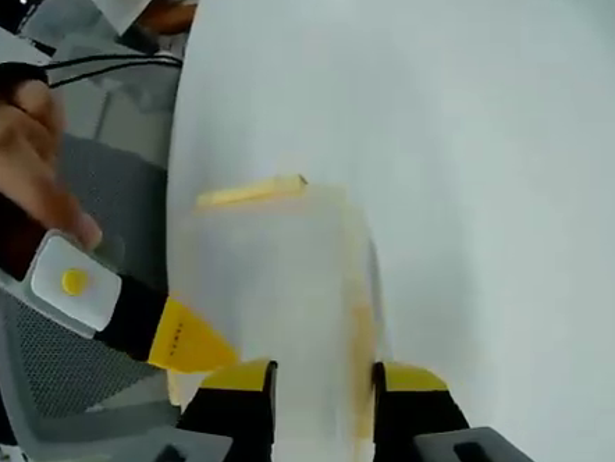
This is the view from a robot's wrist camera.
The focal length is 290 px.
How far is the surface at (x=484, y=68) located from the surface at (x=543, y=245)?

148 millimeters.

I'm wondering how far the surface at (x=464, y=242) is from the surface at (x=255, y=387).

153 millimeters.

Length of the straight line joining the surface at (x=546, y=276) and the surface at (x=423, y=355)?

99 millimeters.

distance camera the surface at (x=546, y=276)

146 millimeters.

